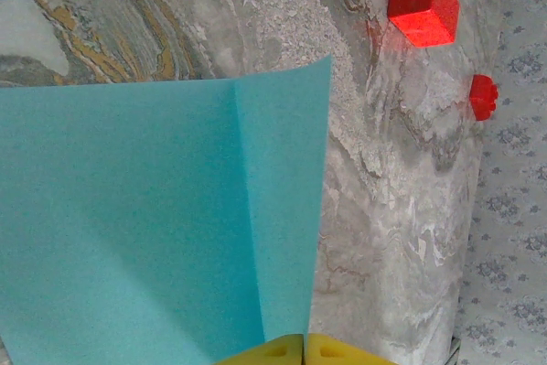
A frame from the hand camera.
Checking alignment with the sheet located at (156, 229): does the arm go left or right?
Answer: left
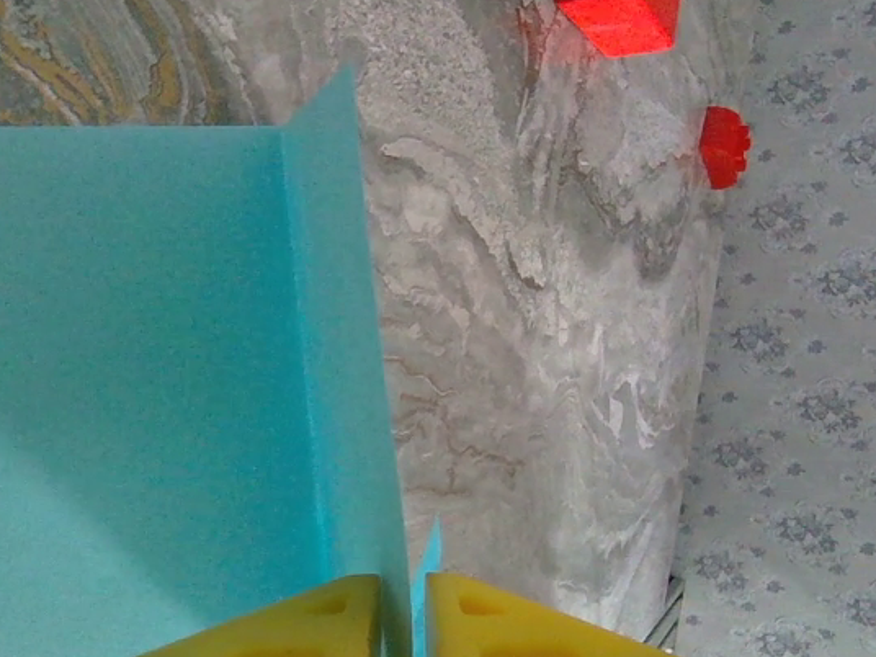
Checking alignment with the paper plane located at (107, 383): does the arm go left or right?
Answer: left
